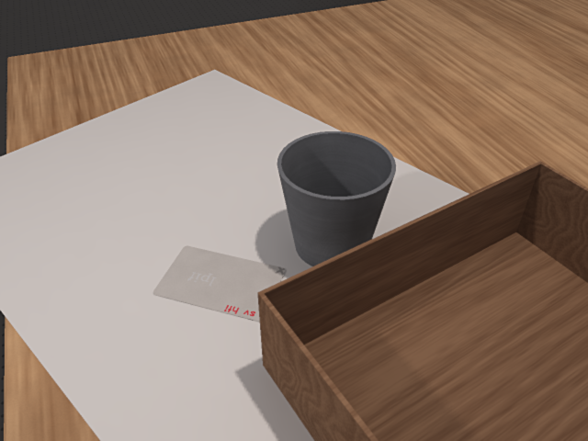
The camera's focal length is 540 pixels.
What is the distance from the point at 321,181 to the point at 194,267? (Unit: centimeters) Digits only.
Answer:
12.1
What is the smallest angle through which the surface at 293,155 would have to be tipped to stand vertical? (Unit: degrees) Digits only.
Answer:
10
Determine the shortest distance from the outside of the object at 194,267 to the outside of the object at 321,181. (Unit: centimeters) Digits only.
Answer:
1.7
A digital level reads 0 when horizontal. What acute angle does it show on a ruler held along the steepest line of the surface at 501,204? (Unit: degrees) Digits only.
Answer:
90
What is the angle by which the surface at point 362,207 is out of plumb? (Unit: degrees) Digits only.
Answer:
9
